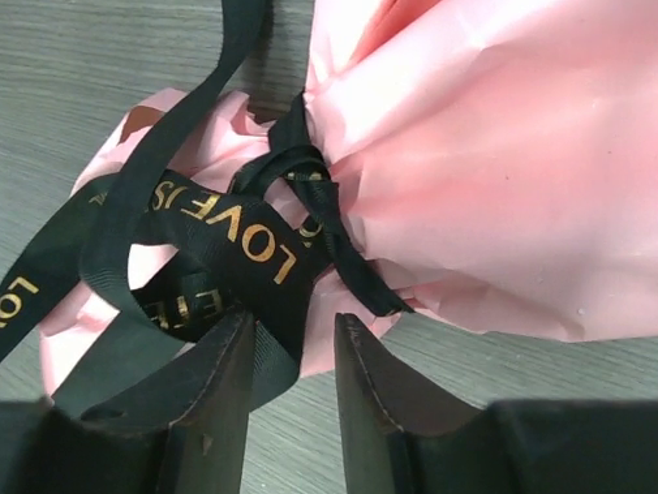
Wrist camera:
the surface at (648, 284) vs the surface at (369, 258) closest - the surface at (648, 284)
the black ribbon seen at (249, 244) range from camera - 137mm
depth at the surface at (168, 249) - 157mm
the surface at (454, 116)–the black ribbon seen at (249, 244) distance - 61mm
